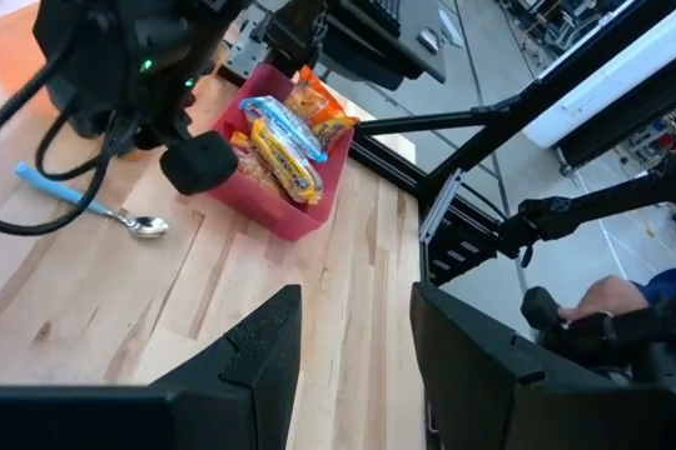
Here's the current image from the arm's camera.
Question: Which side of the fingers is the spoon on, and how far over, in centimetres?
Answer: left: 20.6

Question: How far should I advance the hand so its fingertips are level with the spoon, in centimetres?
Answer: 32.7

